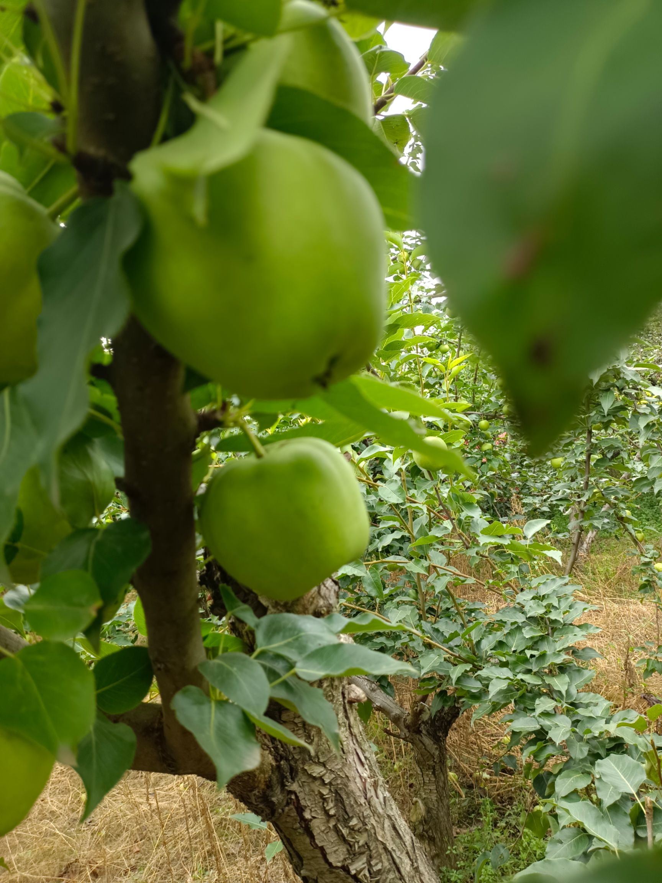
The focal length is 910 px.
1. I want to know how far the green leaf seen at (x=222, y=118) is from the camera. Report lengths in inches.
around 10.0 in
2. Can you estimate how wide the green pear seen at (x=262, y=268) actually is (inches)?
around 3.2 in
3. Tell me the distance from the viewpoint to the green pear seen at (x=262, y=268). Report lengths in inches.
around 11.0 in
